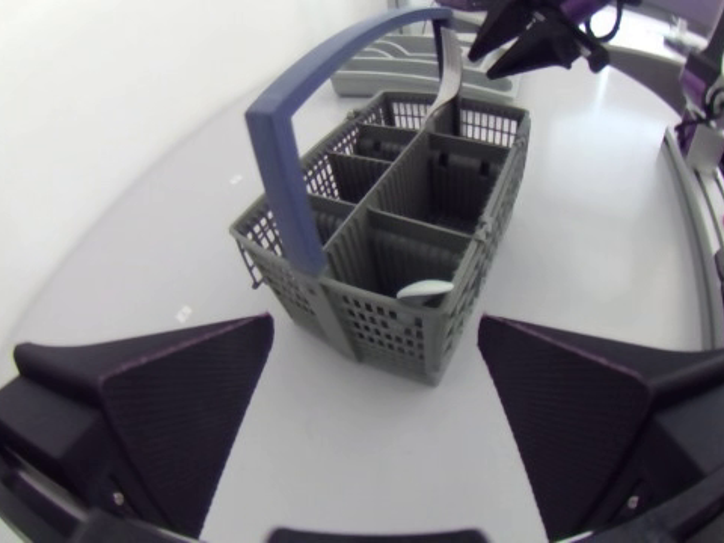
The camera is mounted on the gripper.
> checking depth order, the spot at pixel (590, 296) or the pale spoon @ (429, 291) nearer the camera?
pale spoon @ (429, 291)
